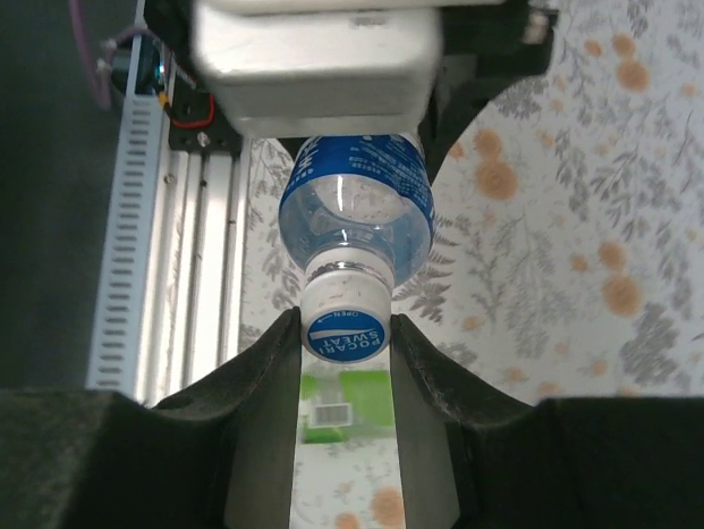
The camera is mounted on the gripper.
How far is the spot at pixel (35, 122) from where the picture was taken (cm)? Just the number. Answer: 43.7
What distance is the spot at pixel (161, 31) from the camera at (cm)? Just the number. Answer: 36.4
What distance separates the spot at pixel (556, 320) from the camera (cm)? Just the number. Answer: 43.9
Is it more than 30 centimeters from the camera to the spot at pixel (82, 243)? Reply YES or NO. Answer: YES
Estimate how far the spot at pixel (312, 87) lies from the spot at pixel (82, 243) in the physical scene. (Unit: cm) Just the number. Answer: 41.9
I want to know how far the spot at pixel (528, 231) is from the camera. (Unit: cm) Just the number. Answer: 45.8
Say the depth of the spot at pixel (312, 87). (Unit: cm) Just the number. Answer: 7.7
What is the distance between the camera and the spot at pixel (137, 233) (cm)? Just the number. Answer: 42.3
